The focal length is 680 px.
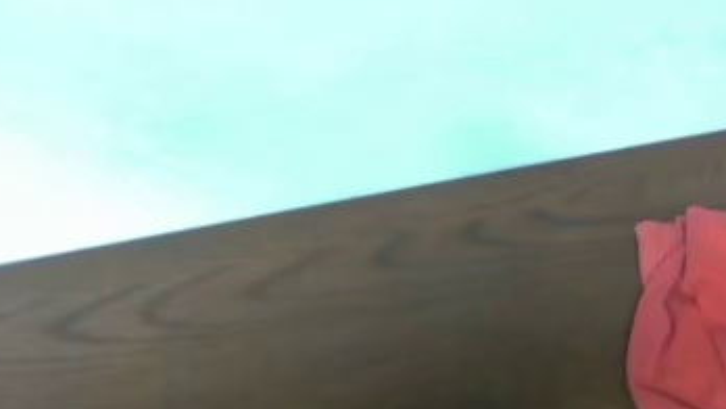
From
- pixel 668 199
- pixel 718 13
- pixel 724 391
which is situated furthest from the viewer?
pixel 668 199

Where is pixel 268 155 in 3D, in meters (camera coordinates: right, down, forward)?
(-0.092, -0.048, 0.707)

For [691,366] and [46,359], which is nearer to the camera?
[691,366]

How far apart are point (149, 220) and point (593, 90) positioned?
486 mm

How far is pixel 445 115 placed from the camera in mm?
682

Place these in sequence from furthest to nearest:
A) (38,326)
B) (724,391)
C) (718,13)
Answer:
(38,326) > (718,13) > (724,391)

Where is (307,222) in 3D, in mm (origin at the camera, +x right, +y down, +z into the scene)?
(-57, 20, 748)

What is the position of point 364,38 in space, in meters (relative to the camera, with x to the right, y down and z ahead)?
(0.003, -0.146, 0.616)

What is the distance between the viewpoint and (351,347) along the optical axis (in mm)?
630

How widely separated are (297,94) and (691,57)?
38.6 cm

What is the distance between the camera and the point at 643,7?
603 mm

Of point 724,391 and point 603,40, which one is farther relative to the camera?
point 603,40

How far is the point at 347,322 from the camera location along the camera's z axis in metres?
0.65

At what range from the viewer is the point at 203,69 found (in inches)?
24.93

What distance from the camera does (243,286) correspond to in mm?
707

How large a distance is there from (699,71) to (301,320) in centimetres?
46.9

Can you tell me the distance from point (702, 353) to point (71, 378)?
1.905 feet

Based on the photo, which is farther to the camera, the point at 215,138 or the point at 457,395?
the point at 215,138

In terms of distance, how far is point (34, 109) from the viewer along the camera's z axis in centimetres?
65.5

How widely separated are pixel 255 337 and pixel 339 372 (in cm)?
9.6

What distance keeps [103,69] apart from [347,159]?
23.5cm

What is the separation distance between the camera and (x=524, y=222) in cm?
68.5

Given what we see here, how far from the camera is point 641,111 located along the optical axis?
2.264 feet
